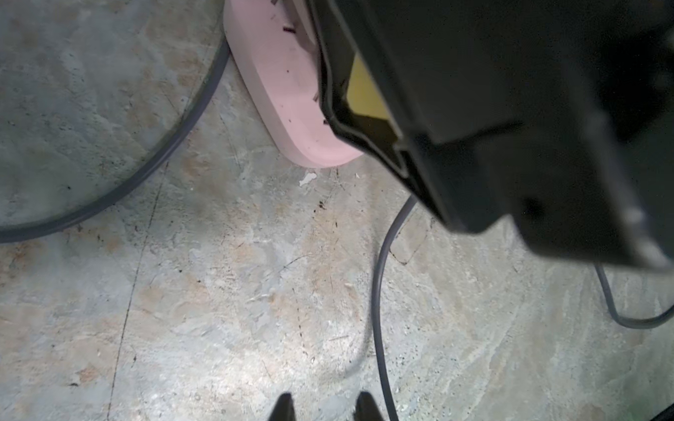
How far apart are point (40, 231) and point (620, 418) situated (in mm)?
475

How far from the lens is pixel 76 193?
14.9cm

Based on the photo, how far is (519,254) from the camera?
0.26m

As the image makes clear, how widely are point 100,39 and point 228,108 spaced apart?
0.06 metres

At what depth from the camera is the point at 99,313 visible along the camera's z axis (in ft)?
0.51

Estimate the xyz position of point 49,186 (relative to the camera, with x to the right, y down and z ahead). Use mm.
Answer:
(-130, -10, 145)

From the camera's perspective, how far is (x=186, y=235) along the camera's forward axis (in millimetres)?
168

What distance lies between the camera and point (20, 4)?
139mm

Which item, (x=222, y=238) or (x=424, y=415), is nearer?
(x=222, y=238)

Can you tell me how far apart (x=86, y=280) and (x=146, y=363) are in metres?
0.05

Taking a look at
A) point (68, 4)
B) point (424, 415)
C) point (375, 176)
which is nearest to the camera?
point (68, 4)

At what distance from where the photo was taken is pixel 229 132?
0.17 meters

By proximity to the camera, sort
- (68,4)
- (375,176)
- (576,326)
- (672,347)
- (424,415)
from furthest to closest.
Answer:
(672,347), (576,326), (424,415), (375,176), (68,4)

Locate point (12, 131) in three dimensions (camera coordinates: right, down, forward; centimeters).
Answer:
(-14.1, -3.2, 13.9)

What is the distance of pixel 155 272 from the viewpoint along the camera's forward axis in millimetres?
163

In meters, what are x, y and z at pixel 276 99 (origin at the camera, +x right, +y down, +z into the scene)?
(-0.029, -0.049, 0.156)

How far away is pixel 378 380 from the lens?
21.7cm

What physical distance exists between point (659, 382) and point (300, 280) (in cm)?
40.2

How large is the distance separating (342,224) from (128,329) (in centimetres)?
12.3

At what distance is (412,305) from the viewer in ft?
0.74

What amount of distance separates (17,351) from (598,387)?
426mm

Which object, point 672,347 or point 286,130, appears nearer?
point 286,130

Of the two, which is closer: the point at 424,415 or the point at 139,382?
the point at 139,382
